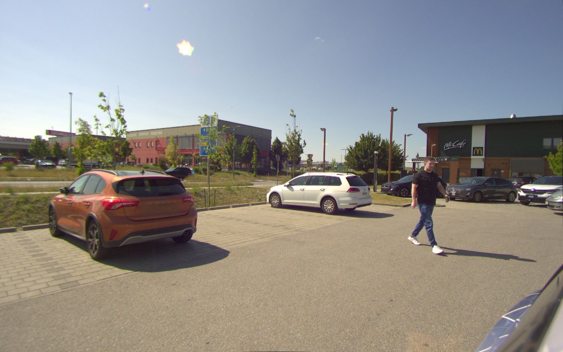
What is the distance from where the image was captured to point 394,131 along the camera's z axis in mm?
21034

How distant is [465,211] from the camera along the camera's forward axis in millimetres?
11529

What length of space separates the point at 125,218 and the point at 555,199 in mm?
15516

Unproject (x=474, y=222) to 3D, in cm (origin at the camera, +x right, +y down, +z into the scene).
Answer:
(595, 145, 883)

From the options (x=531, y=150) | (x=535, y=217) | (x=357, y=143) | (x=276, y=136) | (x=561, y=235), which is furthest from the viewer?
(x=276, y=136)

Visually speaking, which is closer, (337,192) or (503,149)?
(337,192)

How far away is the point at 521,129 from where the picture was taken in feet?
135

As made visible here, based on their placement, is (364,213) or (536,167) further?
(536,167)

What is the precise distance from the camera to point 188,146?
77.0 m

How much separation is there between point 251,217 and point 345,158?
3120cm

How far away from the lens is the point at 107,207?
15.6ft

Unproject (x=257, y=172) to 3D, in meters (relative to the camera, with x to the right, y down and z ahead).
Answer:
(-4.68, -0.15, 67.07)

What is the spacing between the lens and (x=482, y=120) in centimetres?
4229

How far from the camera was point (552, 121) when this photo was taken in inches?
1551

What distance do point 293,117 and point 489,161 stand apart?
36.7 meters

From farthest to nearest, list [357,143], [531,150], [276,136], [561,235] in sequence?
[276,136]
[531,150]
[357,143]
[561,235]

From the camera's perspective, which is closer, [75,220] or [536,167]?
[75,220]

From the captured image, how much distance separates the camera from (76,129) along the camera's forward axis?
3713 centimetres

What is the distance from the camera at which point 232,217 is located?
31.2 ft

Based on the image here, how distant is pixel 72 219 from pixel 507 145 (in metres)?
52.3

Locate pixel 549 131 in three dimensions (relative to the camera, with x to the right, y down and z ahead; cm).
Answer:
(3693, -534, 3962)

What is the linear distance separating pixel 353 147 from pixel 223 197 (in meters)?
23.2

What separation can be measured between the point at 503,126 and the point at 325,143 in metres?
30.2
